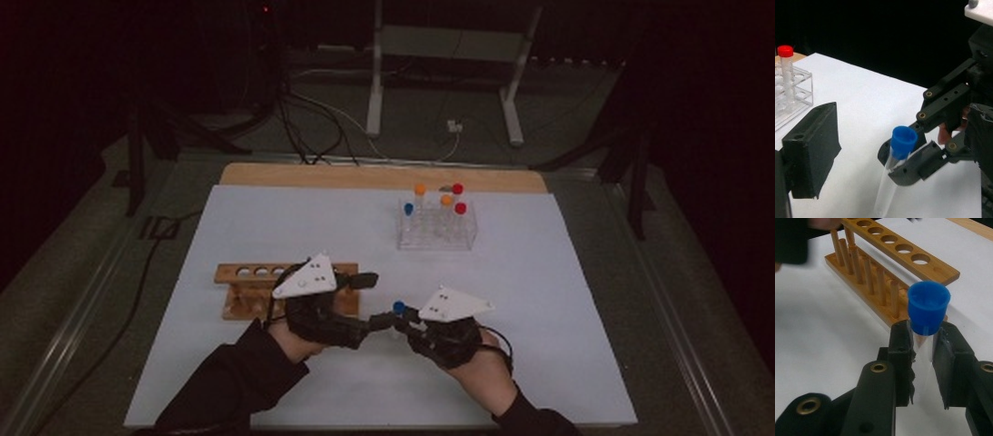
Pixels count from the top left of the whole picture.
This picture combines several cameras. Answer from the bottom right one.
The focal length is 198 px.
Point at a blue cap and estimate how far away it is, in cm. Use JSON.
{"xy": [928, 308], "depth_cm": 6.2}
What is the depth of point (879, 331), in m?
0.27
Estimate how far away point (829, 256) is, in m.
0.36
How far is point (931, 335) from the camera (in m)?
0.07
